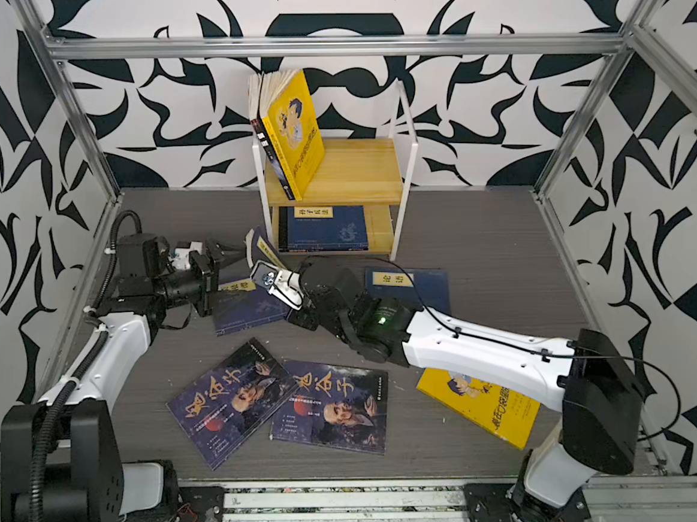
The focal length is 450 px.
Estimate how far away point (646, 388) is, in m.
0.900
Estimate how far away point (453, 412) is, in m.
0.864
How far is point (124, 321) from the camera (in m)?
0.594
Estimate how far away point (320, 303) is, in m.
0.601
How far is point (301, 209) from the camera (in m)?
1.104
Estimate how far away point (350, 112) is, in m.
1.107
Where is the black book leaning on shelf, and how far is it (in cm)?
(259, 124), 78.4 cm
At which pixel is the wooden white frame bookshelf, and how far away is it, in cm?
(355, 199), 94.2 cm
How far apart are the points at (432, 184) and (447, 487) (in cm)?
77.7
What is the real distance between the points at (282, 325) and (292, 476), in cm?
29.6
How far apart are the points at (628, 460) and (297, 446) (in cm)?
52.8
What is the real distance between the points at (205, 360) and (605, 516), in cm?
75.0
